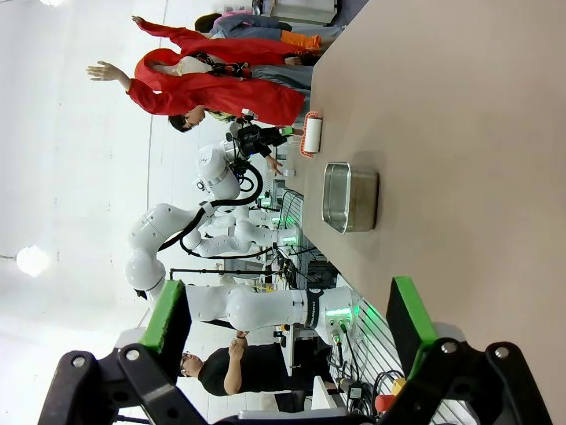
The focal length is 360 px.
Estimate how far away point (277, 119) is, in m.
1.85
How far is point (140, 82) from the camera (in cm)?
152.3
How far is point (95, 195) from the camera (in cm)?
430.7
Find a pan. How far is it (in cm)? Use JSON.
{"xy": [351, 198], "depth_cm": 59.6}
